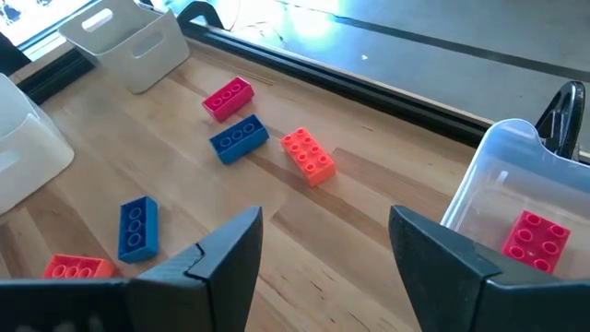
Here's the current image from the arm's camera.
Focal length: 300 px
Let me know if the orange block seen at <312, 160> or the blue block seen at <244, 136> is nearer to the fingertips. the orange block
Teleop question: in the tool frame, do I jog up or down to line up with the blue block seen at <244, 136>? down
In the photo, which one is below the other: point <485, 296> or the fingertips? point <485, 296>
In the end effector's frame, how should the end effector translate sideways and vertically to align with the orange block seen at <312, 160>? right: 0.001 metres; down: 0.050 metres
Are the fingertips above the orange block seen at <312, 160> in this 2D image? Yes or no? no
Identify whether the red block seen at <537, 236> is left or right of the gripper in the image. right
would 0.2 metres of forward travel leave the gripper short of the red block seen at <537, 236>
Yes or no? no
